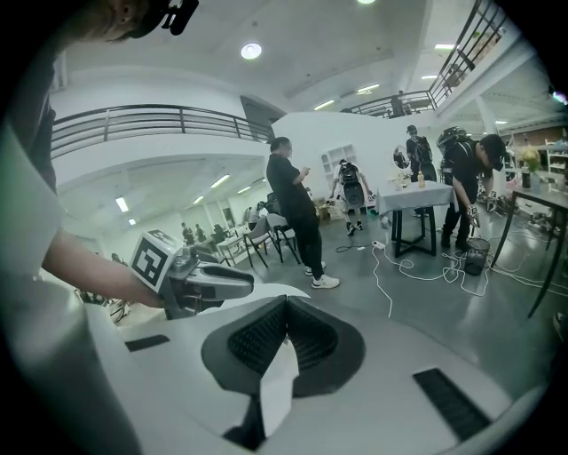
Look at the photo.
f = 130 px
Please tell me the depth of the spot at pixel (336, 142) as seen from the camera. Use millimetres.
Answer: 3759 mm
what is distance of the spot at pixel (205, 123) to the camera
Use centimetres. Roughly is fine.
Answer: 280 cm
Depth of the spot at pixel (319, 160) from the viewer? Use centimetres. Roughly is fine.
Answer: 420 cm
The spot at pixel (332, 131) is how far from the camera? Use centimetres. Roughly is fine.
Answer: 370 cm
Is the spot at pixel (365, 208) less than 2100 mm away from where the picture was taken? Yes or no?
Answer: No
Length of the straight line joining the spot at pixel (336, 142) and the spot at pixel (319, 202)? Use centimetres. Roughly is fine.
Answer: 208 cm
